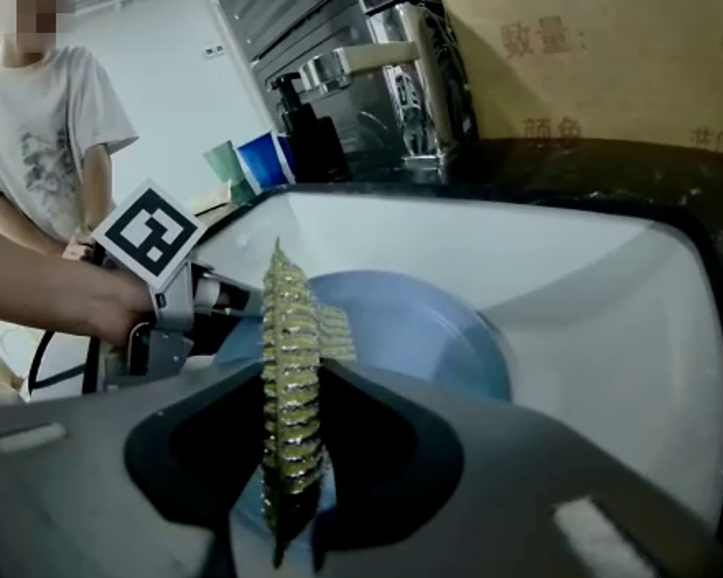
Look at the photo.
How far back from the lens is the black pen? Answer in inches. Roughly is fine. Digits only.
Not found.
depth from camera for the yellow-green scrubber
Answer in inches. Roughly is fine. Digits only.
4
